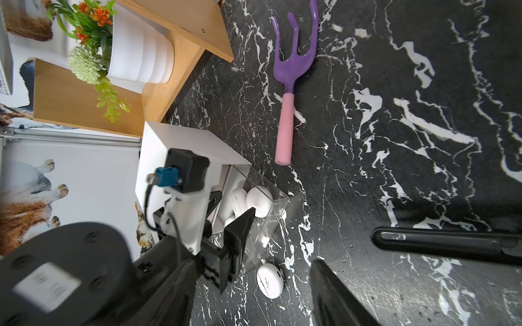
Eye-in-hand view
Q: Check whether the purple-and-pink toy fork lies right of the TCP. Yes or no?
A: yes
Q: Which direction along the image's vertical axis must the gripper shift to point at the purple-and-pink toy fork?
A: up
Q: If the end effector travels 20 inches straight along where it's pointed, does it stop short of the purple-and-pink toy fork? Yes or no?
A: no
